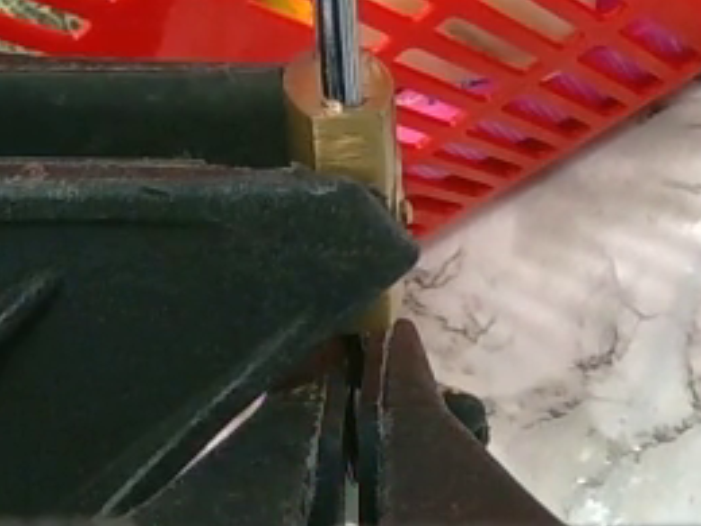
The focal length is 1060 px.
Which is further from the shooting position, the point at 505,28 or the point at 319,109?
the point at 505,28

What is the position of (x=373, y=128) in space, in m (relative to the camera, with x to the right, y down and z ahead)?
(0.003, -0.014, 0.112)

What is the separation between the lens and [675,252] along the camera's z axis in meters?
0.327

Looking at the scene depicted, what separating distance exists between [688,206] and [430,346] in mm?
115

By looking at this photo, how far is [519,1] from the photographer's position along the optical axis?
0.865 ft

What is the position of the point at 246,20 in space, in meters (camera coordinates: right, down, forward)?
(-0.024, -0.056, 0.242)

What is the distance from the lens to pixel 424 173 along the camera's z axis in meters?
0.347

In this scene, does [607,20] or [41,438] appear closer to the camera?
[41,438]

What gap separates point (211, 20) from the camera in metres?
0.239

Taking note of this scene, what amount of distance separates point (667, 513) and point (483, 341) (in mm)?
93

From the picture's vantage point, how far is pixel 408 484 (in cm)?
9.0

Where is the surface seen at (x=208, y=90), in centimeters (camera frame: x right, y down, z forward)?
(-1.8, -2.2, 13.5)

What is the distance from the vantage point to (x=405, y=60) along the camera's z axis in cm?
27.9

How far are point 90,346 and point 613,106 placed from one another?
25.3 cm

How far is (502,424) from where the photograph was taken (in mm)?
366

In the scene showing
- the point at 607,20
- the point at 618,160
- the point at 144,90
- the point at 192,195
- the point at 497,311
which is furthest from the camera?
the point at 497,311

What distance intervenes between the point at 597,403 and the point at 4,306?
26.2cm

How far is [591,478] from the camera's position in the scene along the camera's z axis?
33.5cm

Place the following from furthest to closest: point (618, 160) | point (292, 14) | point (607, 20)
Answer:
point (618, 160), point (607, 20), point (292, 14)

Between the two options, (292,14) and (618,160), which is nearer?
(292,14)

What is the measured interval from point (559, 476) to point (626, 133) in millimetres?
115

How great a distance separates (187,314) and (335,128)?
25 mm

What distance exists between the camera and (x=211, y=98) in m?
0.135
